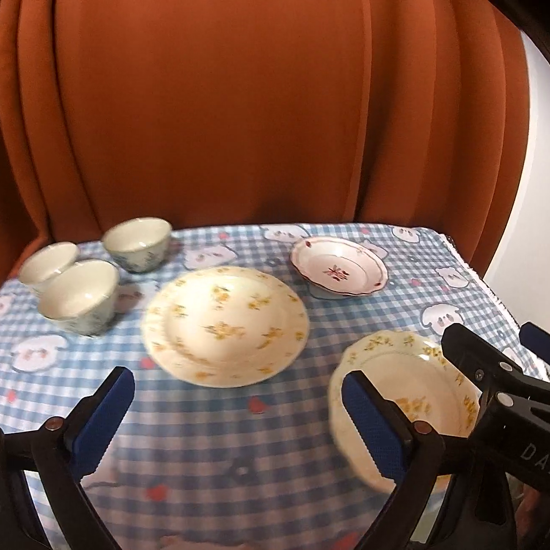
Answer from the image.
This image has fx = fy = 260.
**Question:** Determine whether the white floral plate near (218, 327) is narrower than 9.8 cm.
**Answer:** no

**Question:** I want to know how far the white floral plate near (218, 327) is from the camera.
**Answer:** 34 cm

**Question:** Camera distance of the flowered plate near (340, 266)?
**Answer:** 45 cm

